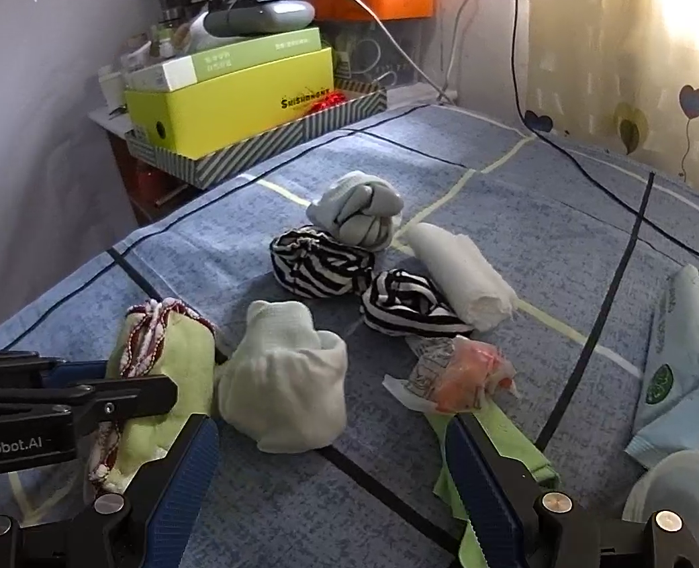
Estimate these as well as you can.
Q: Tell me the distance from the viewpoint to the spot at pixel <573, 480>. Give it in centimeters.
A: 17.0cm
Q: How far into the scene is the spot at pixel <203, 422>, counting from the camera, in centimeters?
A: 10.6cm
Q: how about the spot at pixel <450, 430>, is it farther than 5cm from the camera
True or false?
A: True
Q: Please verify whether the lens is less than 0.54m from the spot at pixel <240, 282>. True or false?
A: True
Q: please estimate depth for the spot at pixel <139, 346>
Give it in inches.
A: 7.1in
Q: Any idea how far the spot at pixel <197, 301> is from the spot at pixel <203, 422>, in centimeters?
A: 18.6cm
